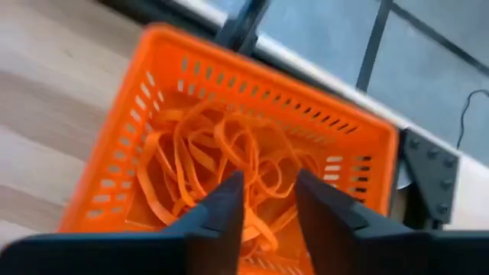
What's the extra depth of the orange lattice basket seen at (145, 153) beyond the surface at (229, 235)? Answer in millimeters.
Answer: About 77 mm.
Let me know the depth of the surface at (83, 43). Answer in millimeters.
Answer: The camera is 161 mm from the surface at (83, 43).
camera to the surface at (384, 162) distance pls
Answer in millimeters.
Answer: Looks like 153 mm.
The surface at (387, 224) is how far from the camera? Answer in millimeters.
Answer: Roughly 61 mm from the viewpoint.
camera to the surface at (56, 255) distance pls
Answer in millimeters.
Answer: 34 mm, roughly.
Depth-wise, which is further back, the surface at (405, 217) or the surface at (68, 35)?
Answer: The surface at (405, 217).
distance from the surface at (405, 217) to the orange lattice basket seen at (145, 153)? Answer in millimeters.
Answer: About 211 mm, straight-line.
